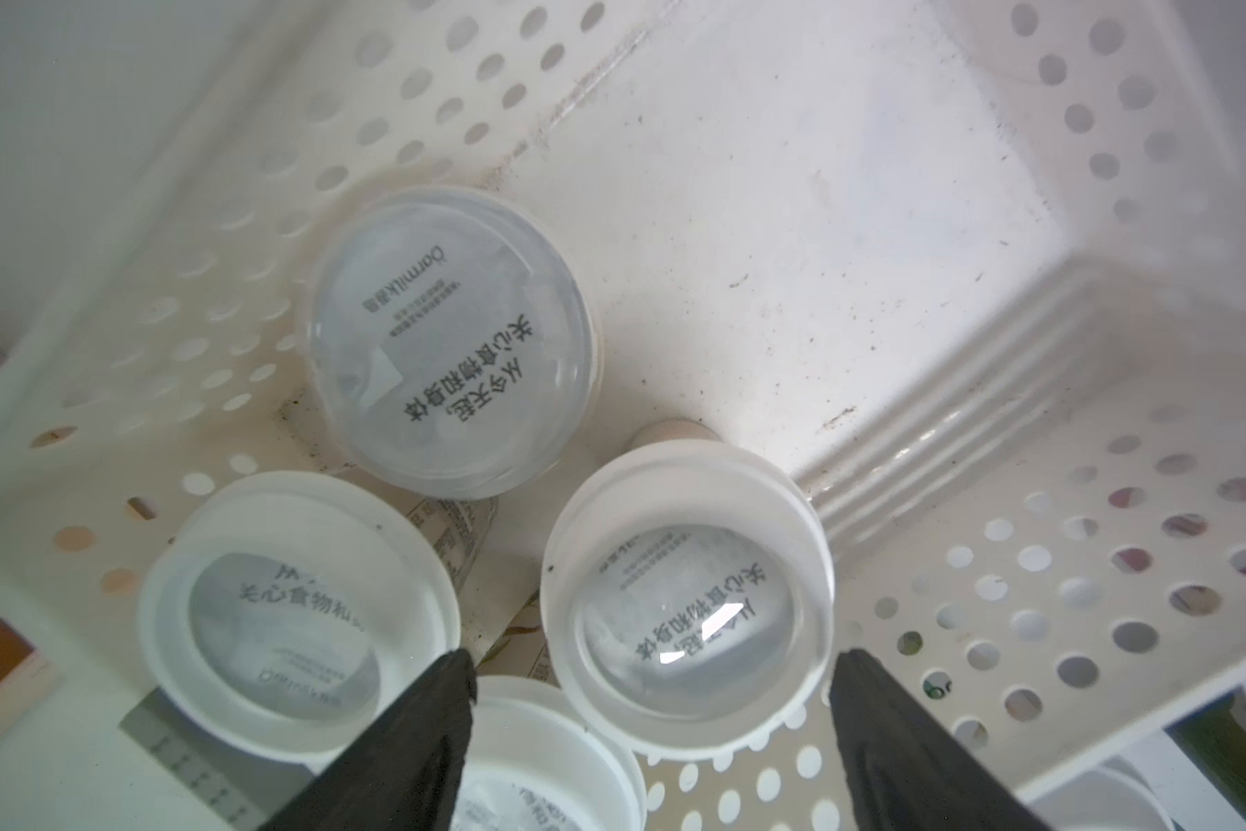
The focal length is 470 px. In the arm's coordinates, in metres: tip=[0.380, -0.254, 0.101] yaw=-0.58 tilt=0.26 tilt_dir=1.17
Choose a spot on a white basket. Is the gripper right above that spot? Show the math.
White basket: pixel (772, 168)
Going straight down, the gripper lands at: (659, 628)
Gap right in the image ≈ 0.035 m
Gap up in the image ≈ 0.110 m
Image right, in the arm's axes = (cos(yaw), sin(yaw)) = (cos(-0.58), sin(-0.58)) = (0.836, -0.548)
Image up, in the arm's axes = (-sin(yaw), cos(yaw)) = (0.548, 0.836)
Move = gap right × image right + gap up × image up = 0.035 × (0.836, -0.548) + 0.110 × (0.548, 0.836) = (0.090, 0.073) m
Goal = tip + move = (0.380, -0.254) + (0.090, 0.073) = (0.470, -0.181) m
Distance to move = √(0.090² + 0.073²) = 0.116 m
Lined up (within 0.02 m)? 0.116 ≥ 0.02, so no
